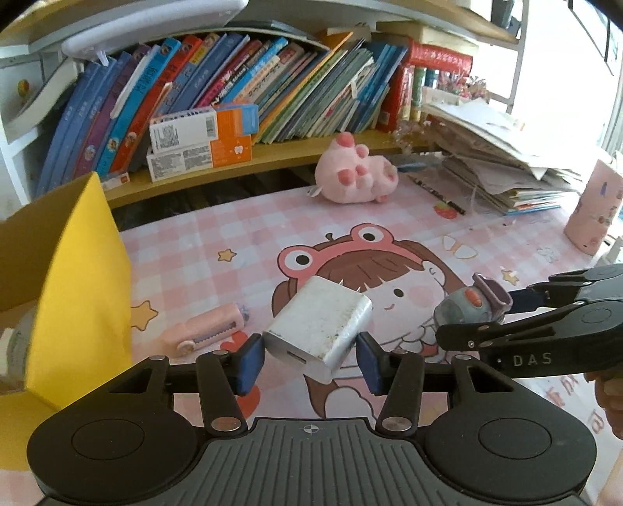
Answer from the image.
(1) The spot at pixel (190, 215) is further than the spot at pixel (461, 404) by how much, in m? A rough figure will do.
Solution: 0.29
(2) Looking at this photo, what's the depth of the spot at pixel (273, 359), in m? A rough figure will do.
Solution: 0.21
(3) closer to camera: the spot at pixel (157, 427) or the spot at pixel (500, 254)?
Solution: spot at pixel (157, 427)
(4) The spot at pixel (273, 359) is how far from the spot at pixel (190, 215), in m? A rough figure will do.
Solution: 0.23
